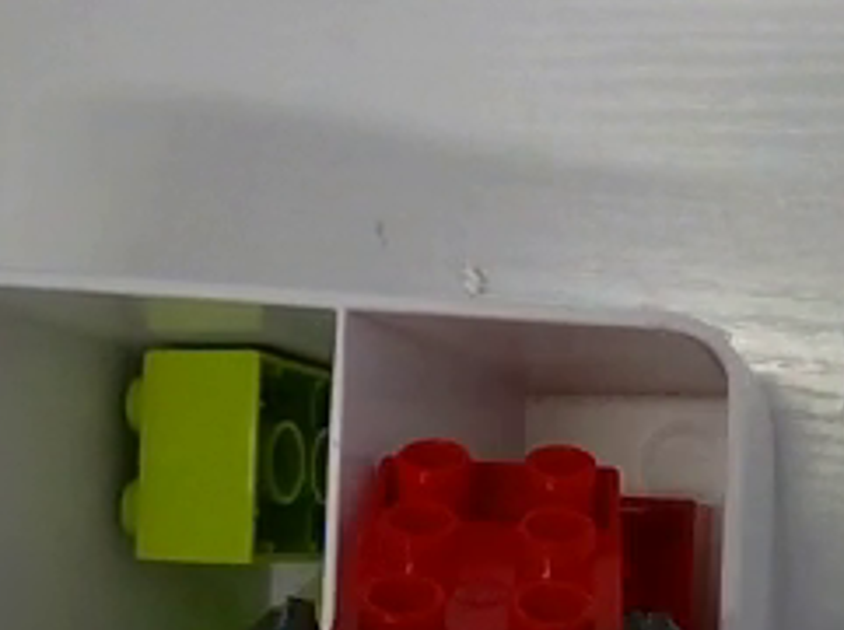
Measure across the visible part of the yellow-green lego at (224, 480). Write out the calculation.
True size: about 3.1 cm
Endpoints: (224, 351), (224, 561)
Size in the image = 561 - 351 = 210 px
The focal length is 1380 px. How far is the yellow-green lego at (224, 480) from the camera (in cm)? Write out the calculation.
Depth = focal length * true size / size in the image = 1380 * 3.1 / 210 = 20.4 cm
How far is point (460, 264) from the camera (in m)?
0.264
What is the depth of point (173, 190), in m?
0.280
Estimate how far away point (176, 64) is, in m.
0.280
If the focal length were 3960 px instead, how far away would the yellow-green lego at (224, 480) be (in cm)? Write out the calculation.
Depth = focal length * true size / size in the image = 3960 * 3.1 / 210 = 58.5 cm
